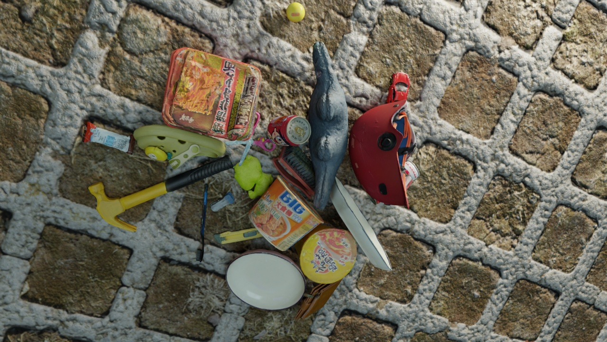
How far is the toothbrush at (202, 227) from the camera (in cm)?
100.4
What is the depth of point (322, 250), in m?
0.99
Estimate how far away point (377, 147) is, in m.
0.91
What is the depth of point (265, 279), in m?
1.01
